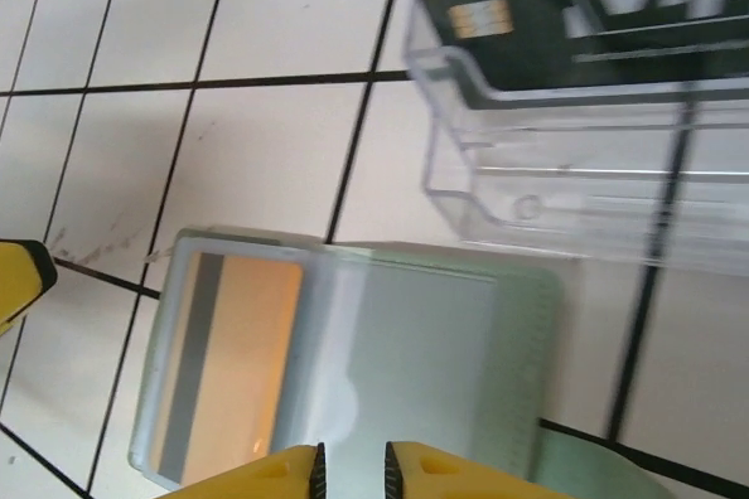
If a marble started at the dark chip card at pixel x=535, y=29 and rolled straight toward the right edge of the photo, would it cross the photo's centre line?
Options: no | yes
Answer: no
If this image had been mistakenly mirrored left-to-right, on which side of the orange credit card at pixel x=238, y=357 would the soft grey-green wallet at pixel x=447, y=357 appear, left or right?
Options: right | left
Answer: left
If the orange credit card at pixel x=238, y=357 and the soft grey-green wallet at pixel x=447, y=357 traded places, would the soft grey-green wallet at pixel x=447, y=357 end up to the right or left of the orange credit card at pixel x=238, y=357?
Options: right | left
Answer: left
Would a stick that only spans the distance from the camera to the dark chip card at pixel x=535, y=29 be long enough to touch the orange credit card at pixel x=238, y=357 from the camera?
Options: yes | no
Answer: no
